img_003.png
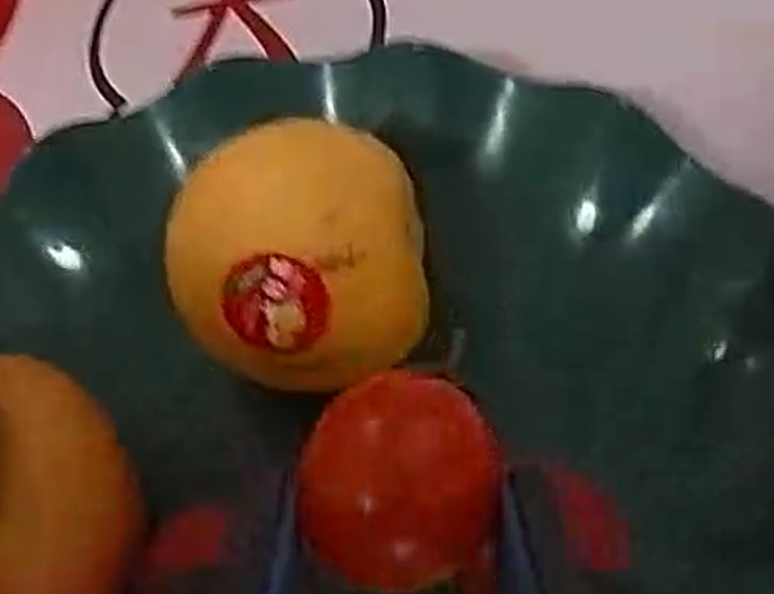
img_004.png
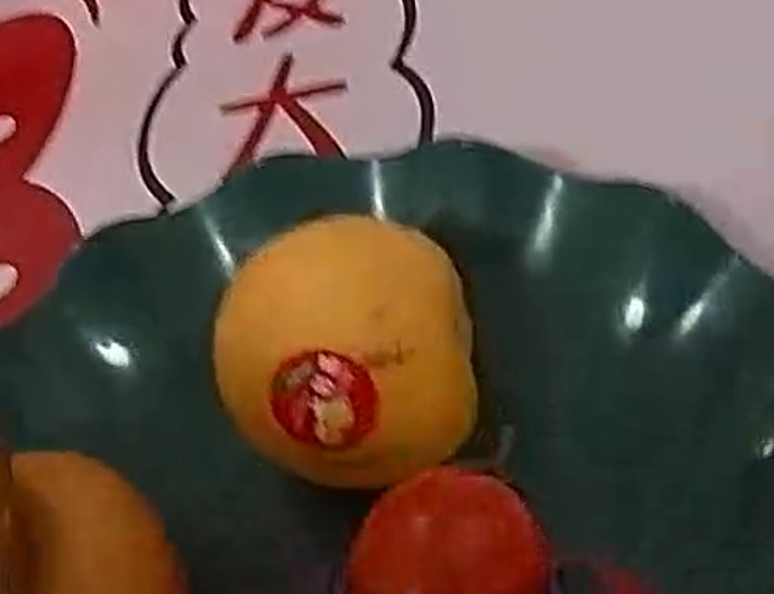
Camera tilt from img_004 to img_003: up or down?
down
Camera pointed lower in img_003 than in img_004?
yes
